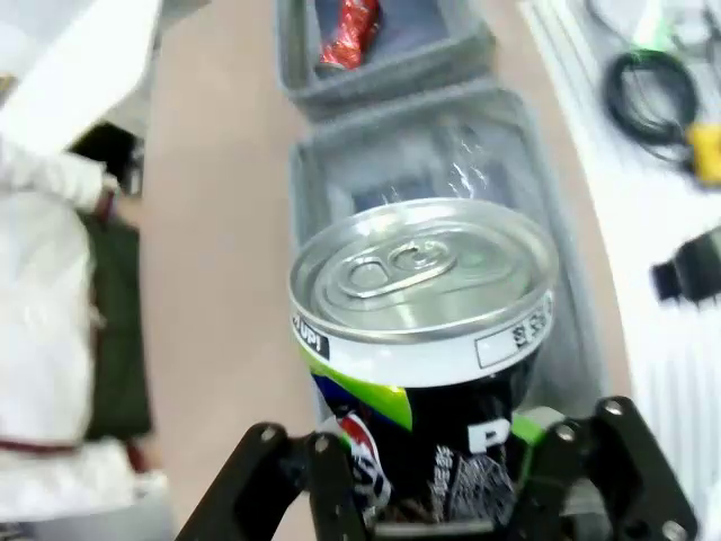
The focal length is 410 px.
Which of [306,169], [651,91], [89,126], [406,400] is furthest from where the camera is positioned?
[89,126]

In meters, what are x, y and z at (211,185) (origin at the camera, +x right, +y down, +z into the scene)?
(-0.203, -0.124, 0.519)

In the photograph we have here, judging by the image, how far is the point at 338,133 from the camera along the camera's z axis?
0.36 meters

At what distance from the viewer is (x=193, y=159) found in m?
0.54

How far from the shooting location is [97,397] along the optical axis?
0.47m

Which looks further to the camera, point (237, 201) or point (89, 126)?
point (89, 126)

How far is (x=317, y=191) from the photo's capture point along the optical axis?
15.25 inches

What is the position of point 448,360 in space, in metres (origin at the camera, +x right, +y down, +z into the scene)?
(0.021, 0.020, 0.096)

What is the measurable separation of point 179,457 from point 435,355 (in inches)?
20.73

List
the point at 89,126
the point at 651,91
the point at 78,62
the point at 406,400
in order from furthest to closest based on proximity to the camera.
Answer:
the point at 78,62 > the point at 89,126 > the point at 651,91 > the point at 406,400

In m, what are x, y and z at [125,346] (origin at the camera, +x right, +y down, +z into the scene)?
(-0.347, 0.103, 0.528)

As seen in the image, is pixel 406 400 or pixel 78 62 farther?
pixel 78 62

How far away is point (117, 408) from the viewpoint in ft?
1.66

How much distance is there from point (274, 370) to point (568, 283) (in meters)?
0.32

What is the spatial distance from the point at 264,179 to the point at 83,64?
2.549 ft

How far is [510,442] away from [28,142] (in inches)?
50.89

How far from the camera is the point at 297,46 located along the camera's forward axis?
45.9cm

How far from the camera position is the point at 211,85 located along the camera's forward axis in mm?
551

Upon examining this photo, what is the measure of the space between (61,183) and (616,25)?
0.89 m

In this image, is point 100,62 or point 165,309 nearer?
point 165,309

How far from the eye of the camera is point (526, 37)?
1.281ft

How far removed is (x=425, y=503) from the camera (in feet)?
0.34
